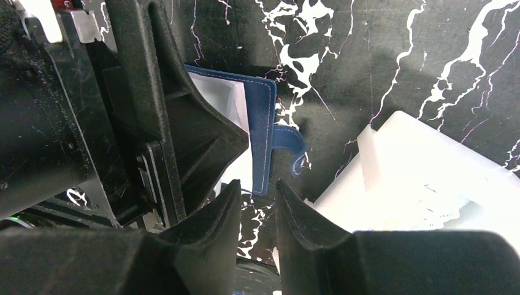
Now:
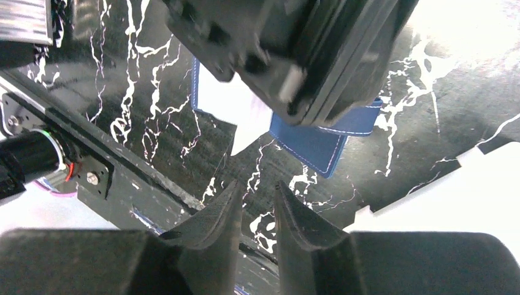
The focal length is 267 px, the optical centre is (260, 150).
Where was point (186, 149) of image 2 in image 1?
hidden
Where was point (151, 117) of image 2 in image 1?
hidden
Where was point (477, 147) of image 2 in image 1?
[370, 124]
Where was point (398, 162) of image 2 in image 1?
[314, 154]
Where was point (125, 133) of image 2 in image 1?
[83, 196]
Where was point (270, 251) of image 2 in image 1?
[248, 257]
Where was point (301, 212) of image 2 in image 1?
on the gripper
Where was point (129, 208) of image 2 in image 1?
hidden
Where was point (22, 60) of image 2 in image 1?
out of view
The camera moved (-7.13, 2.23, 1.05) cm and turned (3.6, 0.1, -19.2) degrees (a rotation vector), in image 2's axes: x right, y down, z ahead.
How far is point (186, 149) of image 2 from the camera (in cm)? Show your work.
In image 1: hidden, so can't triangulate
Depth ~ 29.1 cm
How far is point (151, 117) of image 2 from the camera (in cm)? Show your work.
In image 1: hidden, so can't triangulate
Depth ~ 29.1 cm
